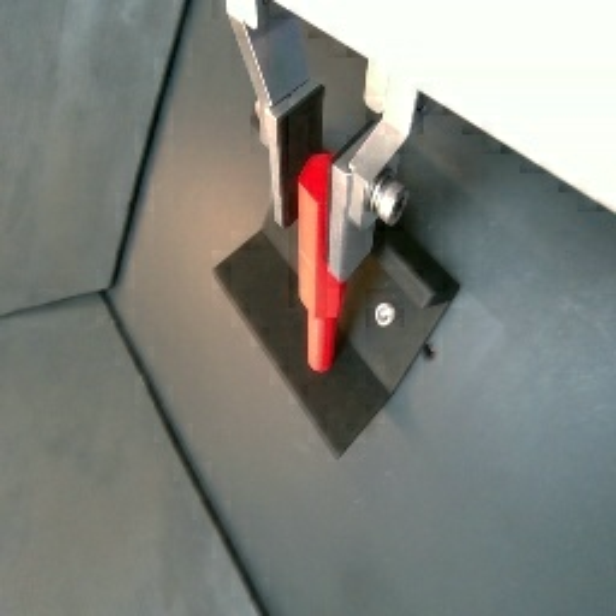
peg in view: YES
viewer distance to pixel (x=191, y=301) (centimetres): 31.8
